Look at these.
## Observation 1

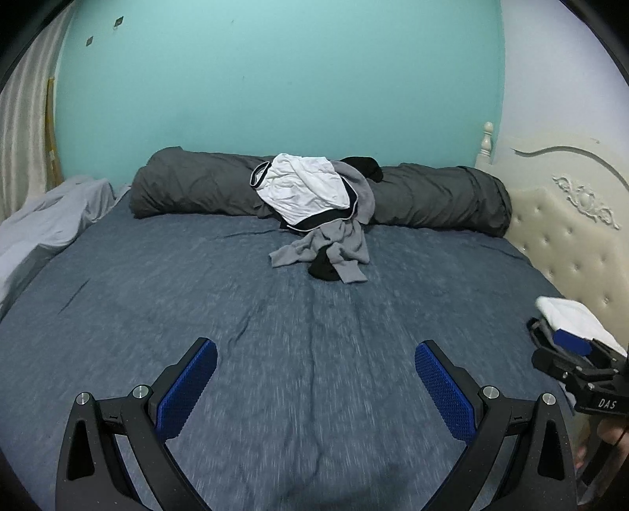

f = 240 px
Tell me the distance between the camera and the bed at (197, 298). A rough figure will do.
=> 511 mm
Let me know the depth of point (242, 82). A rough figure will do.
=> 845 mm
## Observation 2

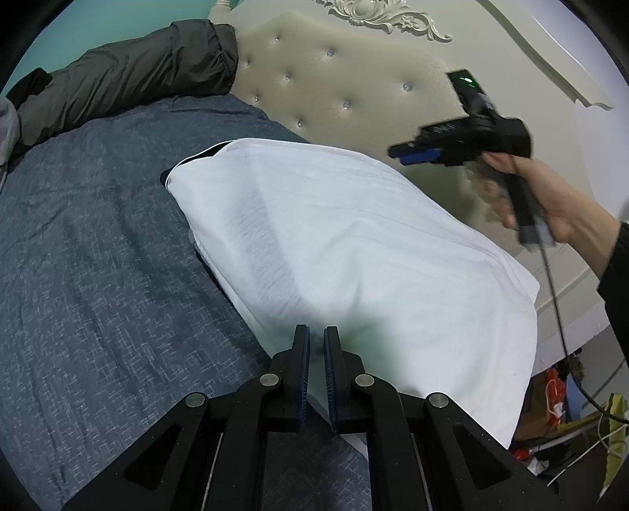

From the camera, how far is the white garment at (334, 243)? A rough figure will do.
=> 175 mm
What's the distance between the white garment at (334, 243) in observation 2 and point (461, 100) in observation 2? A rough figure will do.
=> 208 mm
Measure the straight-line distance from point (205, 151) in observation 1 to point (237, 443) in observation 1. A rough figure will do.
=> 1190 mm
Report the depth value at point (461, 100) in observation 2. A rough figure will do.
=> 175 mm
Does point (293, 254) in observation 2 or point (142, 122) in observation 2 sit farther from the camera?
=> point (142, 122) in observation 2
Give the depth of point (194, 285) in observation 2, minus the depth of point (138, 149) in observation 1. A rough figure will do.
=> -675 mm
